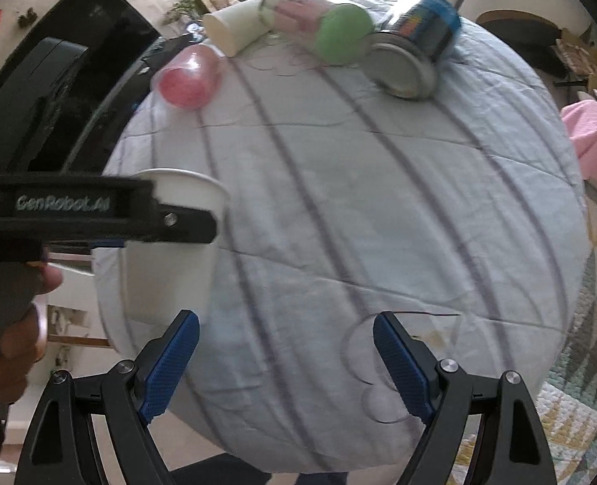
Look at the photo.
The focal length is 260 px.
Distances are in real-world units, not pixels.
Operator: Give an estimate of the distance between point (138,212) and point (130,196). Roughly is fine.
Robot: ~7mm
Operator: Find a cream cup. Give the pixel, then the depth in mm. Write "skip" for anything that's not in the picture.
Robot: (235,29), 210mm
